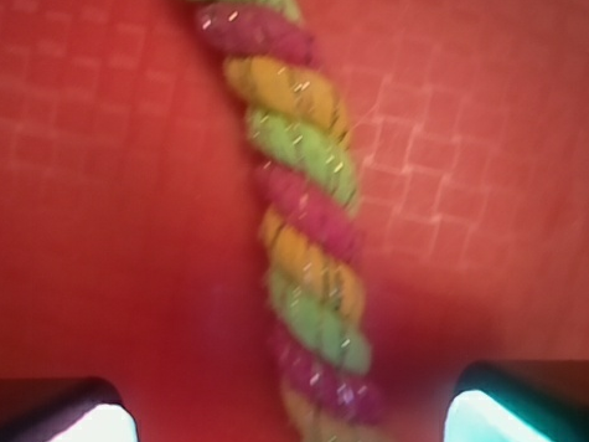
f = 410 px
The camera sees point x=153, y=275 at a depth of 88 millimetres.
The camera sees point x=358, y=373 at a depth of 77 millimetres.
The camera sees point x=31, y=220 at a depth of 87 millimetres.
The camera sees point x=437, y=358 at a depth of 90 millimetres.
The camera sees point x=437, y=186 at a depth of 89 millimetres.
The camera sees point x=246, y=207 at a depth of 88 millimetres.
